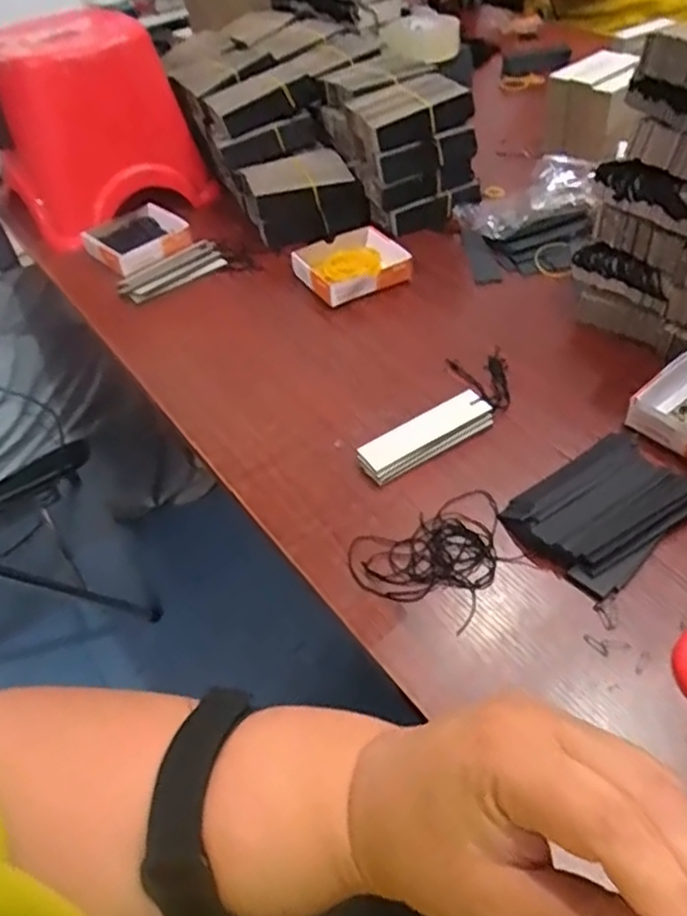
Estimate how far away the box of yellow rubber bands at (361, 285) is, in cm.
84.2
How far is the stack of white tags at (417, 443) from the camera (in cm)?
63.2
